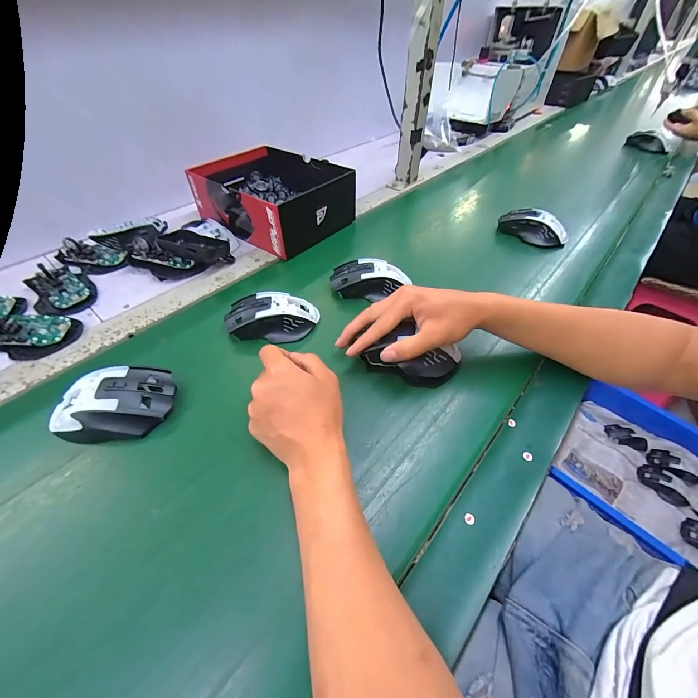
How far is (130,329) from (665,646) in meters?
0.632

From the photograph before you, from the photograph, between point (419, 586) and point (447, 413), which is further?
point (447, 413)

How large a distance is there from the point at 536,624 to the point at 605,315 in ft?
1.098

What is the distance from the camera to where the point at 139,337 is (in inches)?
15.91

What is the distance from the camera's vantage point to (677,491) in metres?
0.786

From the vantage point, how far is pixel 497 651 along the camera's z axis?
1.080ft

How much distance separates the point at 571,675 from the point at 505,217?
24.08 inches

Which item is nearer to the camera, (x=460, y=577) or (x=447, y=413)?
(x=460, y=577)

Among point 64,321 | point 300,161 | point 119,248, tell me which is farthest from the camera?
point 300,161

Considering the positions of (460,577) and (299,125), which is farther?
(299,125)

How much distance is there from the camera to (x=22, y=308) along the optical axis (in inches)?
17.40

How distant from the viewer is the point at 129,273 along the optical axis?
0.493 meters

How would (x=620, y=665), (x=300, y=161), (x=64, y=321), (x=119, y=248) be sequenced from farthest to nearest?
(x=300, y=161), (x=119, y=248), (x=64, y=321), (x=620, y=665)

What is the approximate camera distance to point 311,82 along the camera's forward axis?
2.935 ft

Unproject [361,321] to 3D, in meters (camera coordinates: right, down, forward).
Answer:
(0.014, -0.031, 0.363)

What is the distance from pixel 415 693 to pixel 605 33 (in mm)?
2277

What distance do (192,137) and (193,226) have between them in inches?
29.30

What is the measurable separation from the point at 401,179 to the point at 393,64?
299 millimetres

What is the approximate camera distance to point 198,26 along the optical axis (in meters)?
0.750

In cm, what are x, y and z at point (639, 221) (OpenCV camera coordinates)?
(57.1, -25.0, 63.1)

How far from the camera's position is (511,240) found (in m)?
0.569

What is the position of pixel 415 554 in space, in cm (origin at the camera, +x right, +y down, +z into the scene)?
(5.2, 15.9, 24.9)

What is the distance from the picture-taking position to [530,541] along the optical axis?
0.392 metres
